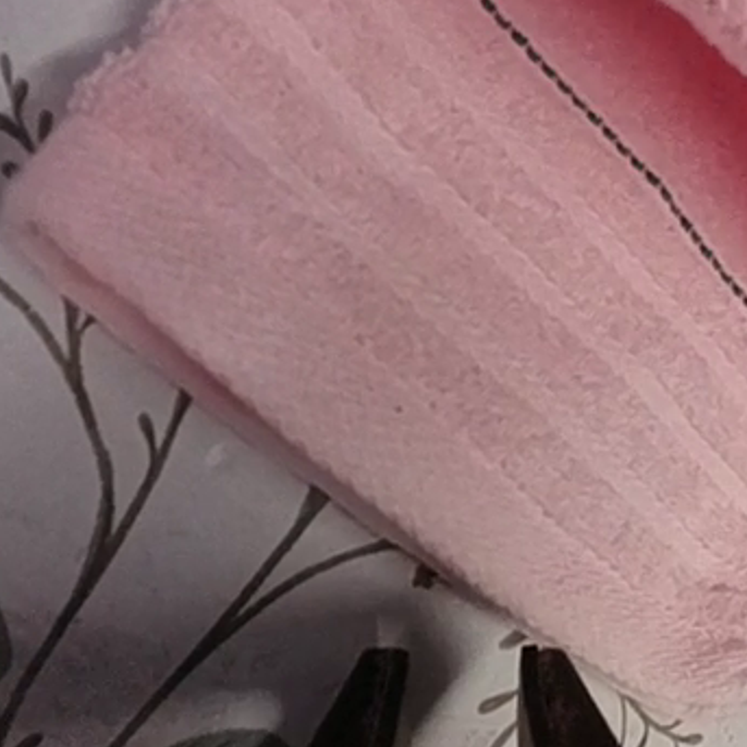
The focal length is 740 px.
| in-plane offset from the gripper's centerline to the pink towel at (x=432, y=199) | left by 0.4 cm, up by 5.8 cm |
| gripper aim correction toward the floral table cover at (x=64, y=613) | left by 4.8 cm, up by 2.1 cm |
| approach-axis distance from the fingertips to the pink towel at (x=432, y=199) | 2.9 cm |
